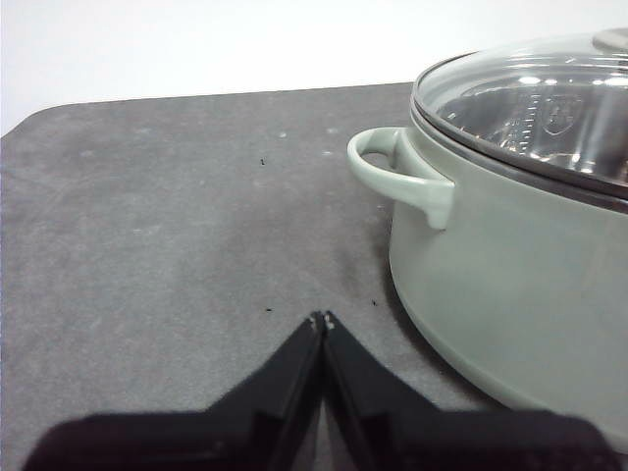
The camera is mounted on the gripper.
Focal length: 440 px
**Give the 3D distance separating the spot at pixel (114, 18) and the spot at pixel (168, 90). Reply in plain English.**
Going straight from the spot at pixel (114, 18) to the spot at pixel (168, 90) covers 4.8 inches.

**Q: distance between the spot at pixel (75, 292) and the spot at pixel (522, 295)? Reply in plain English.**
A straight line from the spot at pixel (75, 292) to the spot at pixel (522, 295) would be 11.8 inches long.

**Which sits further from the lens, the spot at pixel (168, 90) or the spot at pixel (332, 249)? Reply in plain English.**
Seen from the camera, of the spot at pixel (332, 249) and the spot at pixel (168, 90) the further one is the spot at pixel (168, 90).

